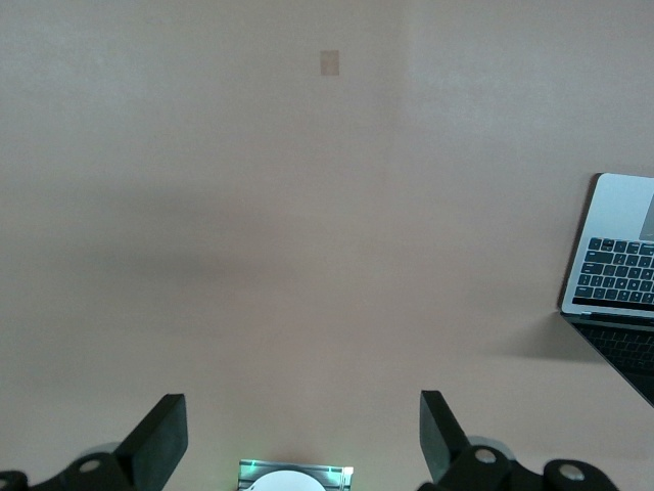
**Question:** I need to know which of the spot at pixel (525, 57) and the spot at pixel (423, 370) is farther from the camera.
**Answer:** spot at pixel (423, 370)

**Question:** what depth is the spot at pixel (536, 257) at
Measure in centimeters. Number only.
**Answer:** 57.9

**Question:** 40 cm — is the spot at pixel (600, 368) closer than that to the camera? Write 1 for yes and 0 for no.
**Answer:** 0

